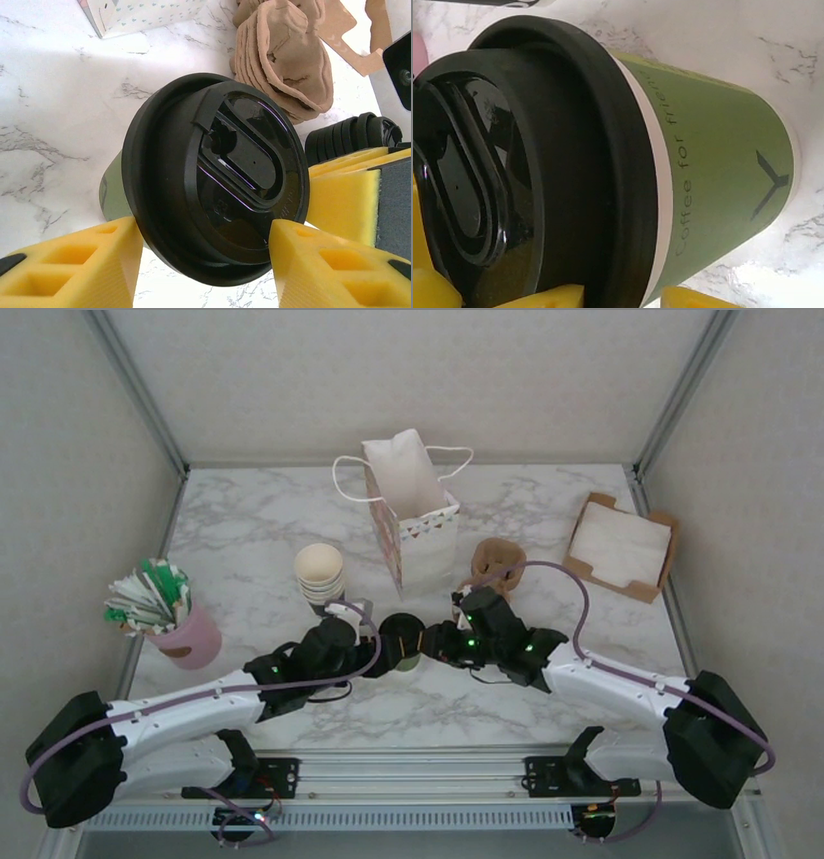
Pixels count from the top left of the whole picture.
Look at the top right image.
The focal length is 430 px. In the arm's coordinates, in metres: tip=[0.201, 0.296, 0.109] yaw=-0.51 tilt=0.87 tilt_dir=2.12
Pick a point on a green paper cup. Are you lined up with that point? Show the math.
Green paper cup: pixel (708, 161)
Where the gripper would land if lowered vertically: (623, 306)
Error right in the image: about 0.004 m
Error up in the image: about 0.031 m
Image right, in the arm's axes = (cos(yaw), sin(yaw)) = (cos(-0.51), sin(-0.51)) = (0.873, -0.488)
Image up, in the arm's axes = (-sin(yaw), cos(yaw)) = (0.488, 0.873)
Move = error right * image right + error up * image up = 0.004 * (0.873, -0.488) + 0.031 * (0.488, 0.873) = (0.019, 0.025) m
New position = tip + move = (0.201, 0.296) + (0.019, 0.025) = (0.220, 0.321) m
Distance to move = sqrt(0.019^2 + 0.025^2) = 0.031 m
Lined up (within 0.02 m)? 0.031 >= 0.02, so no
